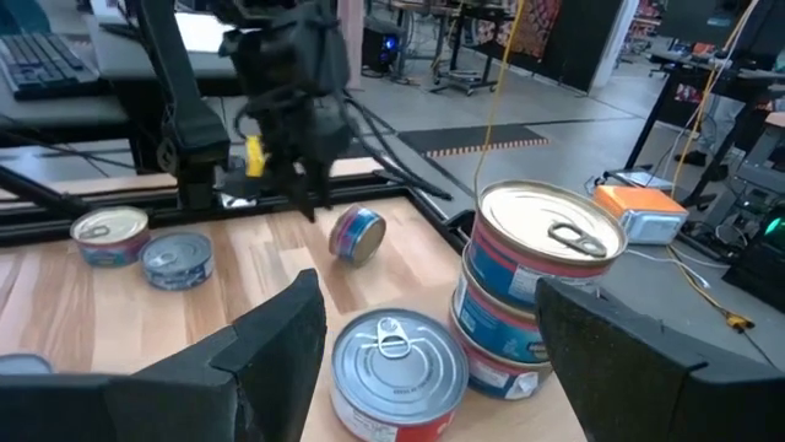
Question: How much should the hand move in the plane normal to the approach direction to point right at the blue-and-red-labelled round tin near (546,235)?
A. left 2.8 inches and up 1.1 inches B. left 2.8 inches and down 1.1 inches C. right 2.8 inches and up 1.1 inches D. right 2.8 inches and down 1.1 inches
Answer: D

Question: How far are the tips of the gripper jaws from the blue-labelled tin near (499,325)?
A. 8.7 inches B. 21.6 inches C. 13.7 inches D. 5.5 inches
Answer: D

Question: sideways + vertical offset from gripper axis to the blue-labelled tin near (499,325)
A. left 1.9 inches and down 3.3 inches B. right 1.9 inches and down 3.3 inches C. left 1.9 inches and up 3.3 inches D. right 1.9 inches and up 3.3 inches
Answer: B

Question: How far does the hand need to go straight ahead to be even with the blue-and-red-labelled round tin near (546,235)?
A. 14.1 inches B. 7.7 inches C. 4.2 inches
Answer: C

